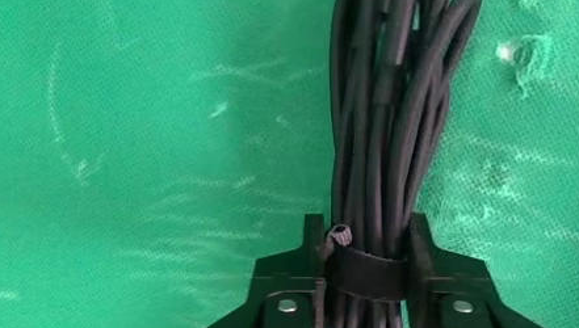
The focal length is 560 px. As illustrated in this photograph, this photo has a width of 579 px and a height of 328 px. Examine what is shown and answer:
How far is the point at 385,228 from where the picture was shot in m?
0.15

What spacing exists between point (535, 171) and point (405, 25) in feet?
0.21

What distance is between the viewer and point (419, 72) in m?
0.14

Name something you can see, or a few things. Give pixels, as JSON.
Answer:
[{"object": "data cable", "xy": [394, 99]}]

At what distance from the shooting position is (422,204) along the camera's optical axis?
0.579 ft

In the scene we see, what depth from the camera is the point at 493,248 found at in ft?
0.58

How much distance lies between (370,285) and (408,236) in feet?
0.06

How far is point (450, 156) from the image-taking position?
0.562 feet

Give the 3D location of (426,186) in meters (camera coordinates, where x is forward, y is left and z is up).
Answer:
(0.175, -0.043, -0.008)

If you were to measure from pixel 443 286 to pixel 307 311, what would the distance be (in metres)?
0.03

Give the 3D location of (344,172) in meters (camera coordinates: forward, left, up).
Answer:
(0.151, -0.015, -0.003)

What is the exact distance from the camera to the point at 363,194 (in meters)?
0.15

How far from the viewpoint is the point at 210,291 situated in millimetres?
189

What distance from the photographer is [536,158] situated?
166mm
